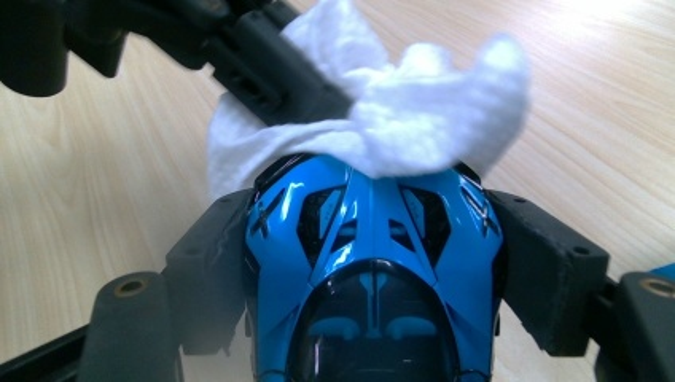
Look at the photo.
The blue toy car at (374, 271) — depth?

71 millimetres

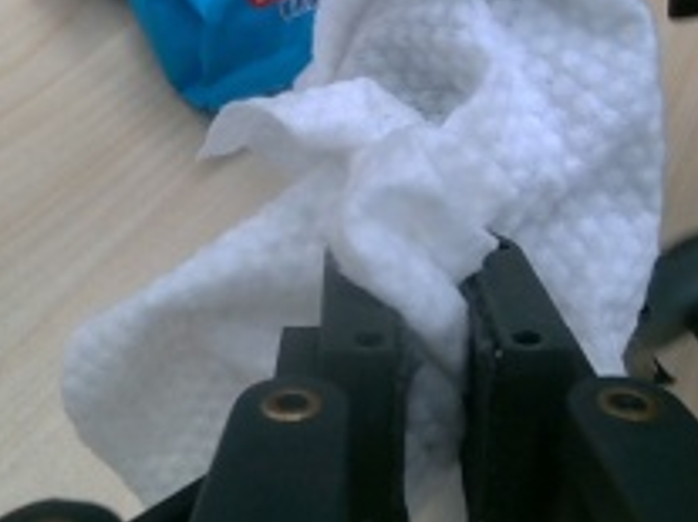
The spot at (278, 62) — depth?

254 millimetres

